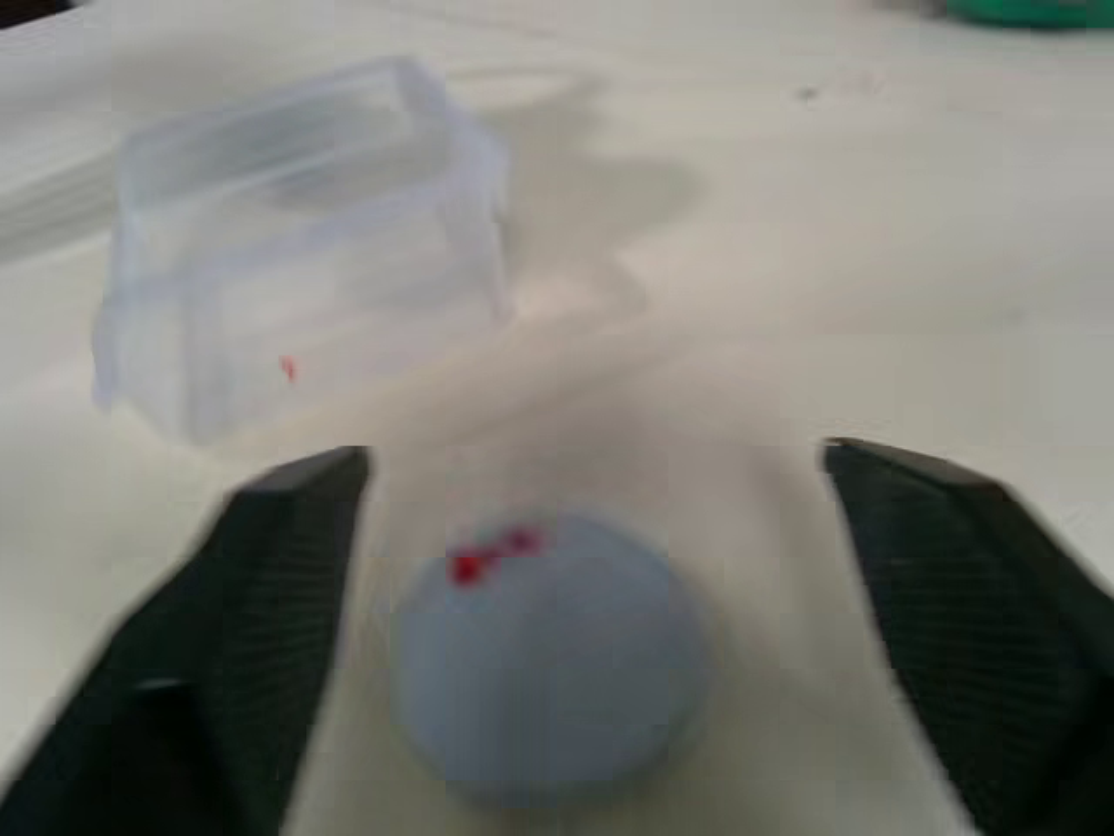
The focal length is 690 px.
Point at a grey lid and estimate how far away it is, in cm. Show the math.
Pixel: (549, 653)
Endpoints: (392, 697), (702, 625)
Apparent size = sqrt((702 - 392)**2 + (697 - 625)**2) = 318 px
True size ~ 4.6 cm
Depth = focal length * true size / apparent size = 690 * 4.6 / 318 = 10.0 cm
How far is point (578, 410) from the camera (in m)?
0.15
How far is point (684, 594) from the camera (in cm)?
10.3
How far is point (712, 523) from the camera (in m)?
0.12
